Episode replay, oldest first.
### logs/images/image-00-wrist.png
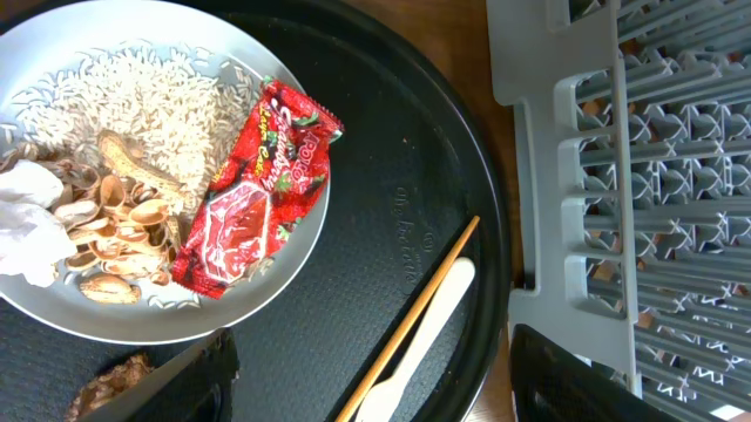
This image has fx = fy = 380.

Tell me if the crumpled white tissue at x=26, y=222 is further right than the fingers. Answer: no
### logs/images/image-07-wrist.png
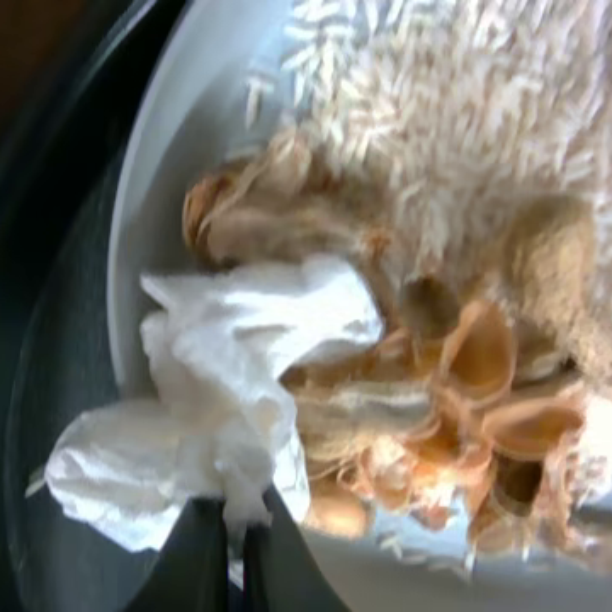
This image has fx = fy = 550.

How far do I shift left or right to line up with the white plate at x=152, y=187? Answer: Should be 1.6 cm left.
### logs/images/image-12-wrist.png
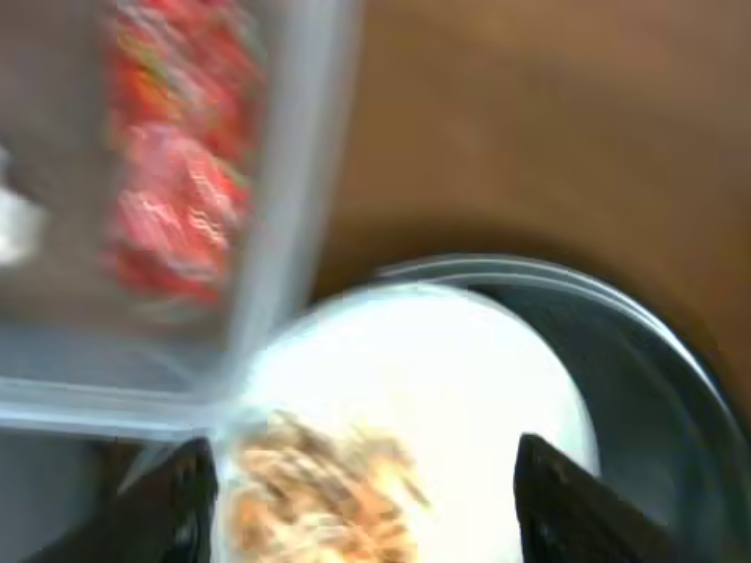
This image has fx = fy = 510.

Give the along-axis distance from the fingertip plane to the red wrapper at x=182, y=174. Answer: Around 15.7 cm to go.
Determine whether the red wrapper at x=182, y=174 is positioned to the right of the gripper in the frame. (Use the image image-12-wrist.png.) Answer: no
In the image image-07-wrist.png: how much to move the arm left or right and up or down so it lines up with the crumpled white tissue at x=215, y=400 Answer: 0.3 cm left and 1.7 cm up should do it.
